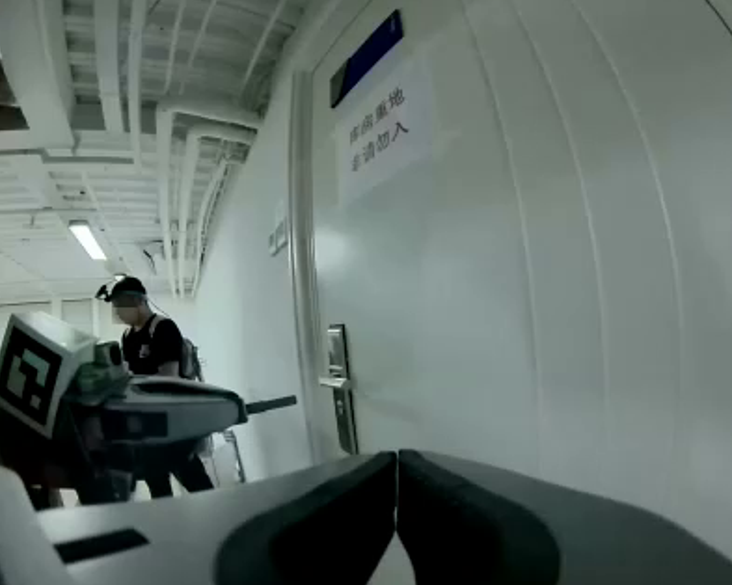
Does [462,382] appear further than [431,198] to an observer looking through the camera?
No

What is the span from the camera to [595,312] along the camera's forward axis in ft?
0.773

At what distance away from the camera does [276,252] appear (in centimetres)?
105.0

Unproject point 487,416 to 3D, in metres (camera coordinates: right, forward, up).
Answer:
(0.165, 0.341, -0.170)

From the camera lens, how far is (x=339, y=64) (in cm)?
70.6

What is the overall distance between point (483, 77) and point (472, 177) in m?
0.161

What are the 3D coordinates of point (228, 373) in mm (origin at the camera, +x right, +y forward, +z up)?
(-1099, 2084, -618)

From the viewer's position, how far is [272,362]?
43.76 inches

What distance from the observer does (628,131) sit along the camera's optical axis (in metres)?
0.198

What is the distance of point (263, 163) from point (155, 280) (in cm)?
458.0

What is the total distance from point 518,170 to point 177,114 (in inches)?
69.53

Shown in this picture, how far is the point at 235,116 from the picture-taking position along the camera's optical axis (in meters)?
1.301

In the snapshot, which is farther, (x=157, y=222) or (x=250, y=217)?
(x=157, y=222)

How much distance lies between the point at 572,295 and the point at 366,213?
16.81 inches

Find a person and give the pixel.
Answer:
[149, 341]

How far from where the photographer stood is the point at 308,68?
0.870 m

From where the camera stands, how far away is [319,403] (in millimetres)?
762
